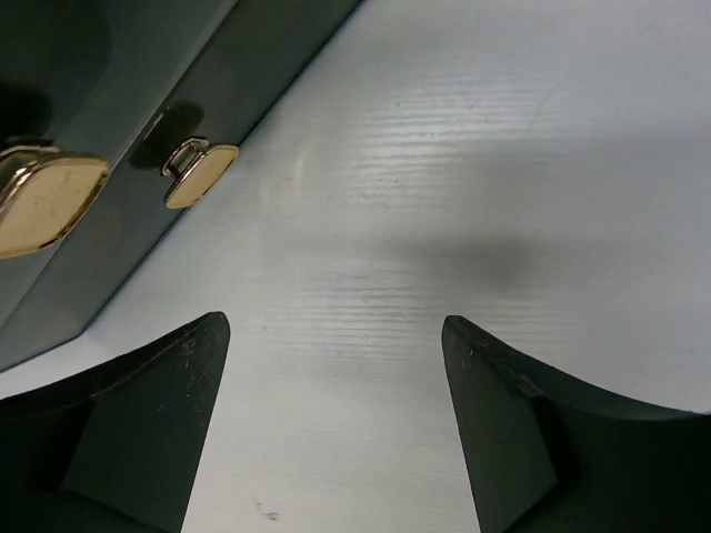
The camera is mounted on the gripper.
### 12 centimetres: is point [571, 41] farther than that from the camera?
Yep.

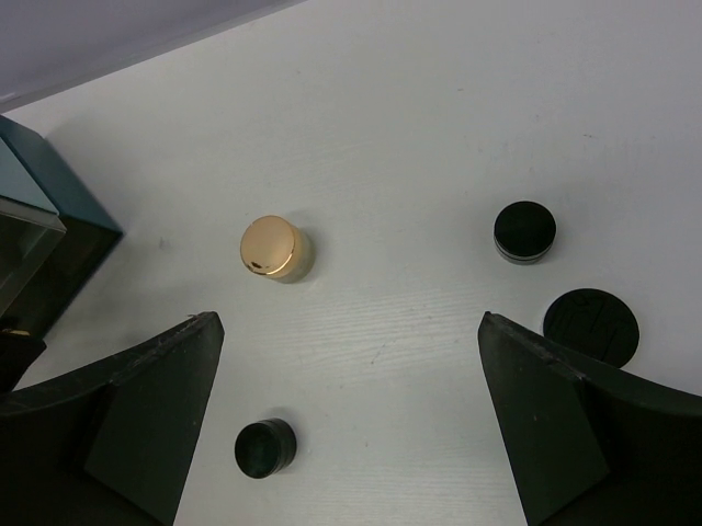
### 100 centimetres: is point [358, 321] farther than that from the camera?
Nope.

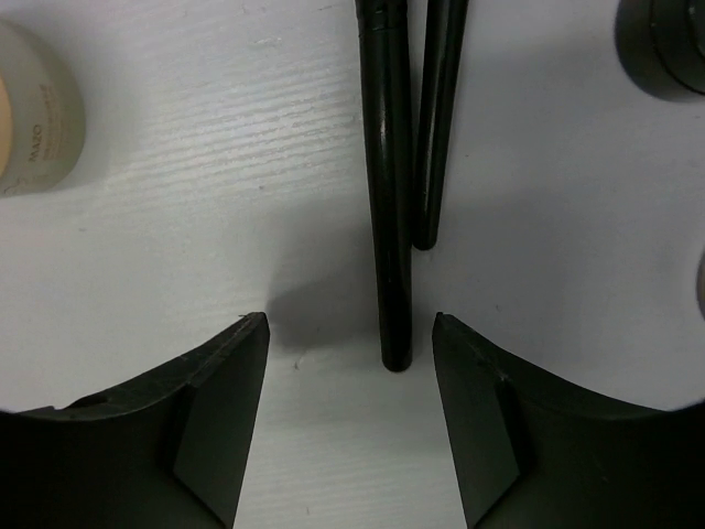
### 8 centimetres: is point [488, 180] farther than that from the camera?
Yep.

